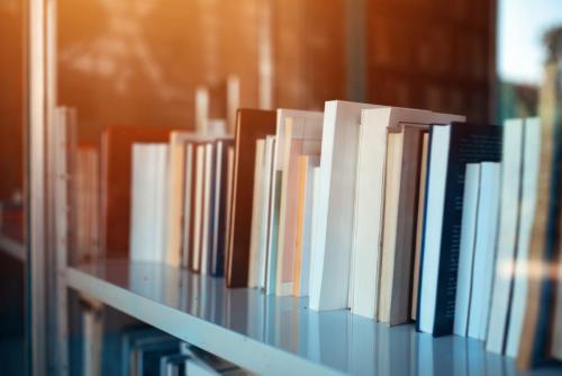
What is the maximum extent of the dark book at pixel (447, 217)?
A) 38.4cm
B) 21.1cm
B)
How far away from the viewer does the dark book at pixel (447, 217) sit?
A) 195.6cm
B) 91.5cm
B)
Could you tell me how long the beige book at pixel (418, 227) is in the real world?
A) 18.9cm
B) 5.9cm
C) 10.5cm
A)
